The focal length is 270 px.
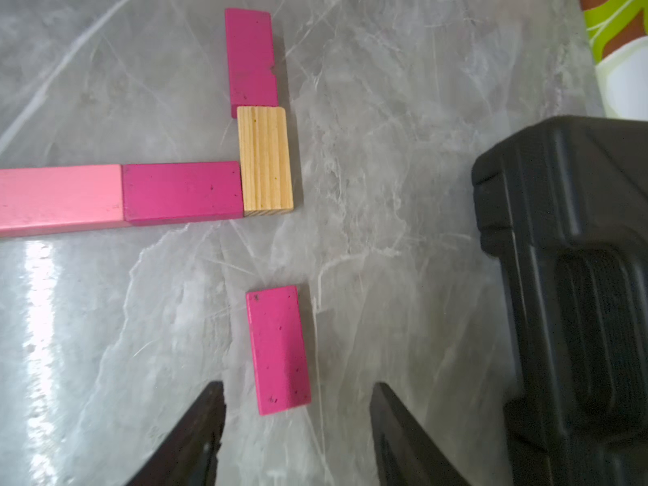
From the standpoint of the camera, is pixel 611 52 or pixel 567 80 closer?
pixel 567 80

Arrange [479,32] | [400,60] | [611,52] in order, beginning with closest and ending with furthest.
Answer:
[400,60] → [479,32] → [611,52]

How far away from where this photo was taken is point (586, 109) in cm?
26.9

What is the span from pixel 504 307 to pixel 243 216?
0.196 metres

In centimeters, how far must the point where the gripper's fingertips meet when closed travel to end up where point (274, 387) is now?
5.6

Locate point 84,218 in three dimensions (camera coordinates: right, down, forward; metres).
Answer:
(-0.119, -0.011, 0.124)

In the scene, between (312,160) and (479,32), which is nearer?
(312,160)

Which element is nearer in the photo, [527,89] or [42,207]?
[42,207]

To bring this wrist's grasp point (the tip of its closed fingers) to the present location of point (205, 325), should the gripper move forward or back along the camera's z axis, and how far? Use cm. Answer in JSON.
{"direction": "forward", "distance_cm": 5.5}

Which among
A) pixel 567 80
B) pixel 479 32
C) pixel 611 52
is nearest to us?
pixel 479 32

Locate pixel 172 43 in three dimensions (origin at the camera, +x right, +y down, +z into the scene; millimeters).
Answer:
(-96, -117, 163)

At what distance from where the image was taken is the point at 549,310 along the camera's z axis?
0.169m

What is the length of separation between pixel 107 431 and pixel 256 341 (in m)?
0.086

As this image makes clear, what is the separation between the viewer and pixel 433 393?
7.38 inches

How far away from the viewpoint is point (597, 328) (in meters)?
0.177

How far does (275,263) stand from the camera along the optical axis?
0.166m

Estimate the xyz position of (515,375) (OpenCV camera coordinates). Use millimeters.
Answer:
(134, 87, 208)

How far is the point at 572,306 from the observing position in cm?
18.4

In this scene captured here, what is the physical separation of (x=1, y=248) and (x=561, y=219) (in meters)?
0.293

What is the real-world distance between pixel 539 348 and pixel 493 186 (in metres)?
0.095

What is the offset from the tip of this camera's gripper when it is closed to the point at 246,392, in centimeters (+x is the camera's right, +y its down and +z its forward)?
(-3.6, 2.9, 5.7)

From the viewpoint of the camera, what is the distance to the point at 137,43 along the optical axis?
15.6 cm

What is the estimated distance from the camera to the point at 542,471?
0.170 m

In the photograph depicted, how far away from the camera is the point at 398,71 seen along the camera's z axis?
21.2 centimetres

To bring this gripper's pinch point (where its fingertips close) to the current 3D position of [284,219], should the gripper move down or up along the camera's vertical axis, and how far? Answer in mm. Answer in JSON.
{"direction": "up", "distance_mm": 64}

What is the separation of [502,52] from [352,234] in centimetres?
20.7

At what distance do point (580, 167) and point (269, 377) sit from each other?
0.638 ft
